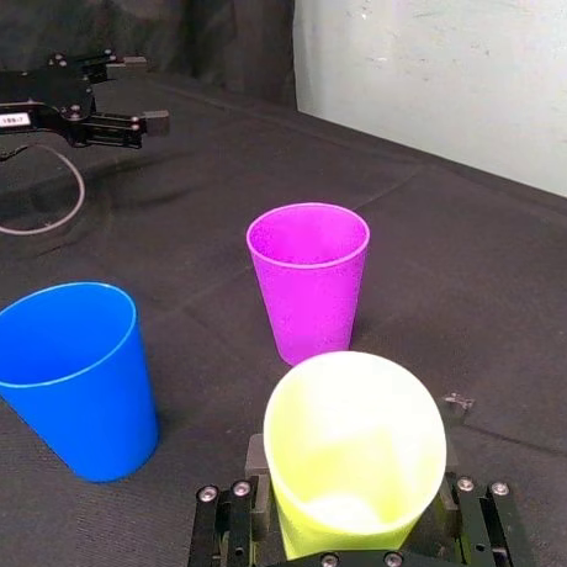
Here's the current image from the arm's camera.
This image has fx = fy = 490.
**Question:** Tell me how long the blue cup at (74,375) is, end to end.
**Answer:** 9.0 cm

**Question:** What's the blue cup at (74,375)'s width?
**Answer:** 5.9 cm

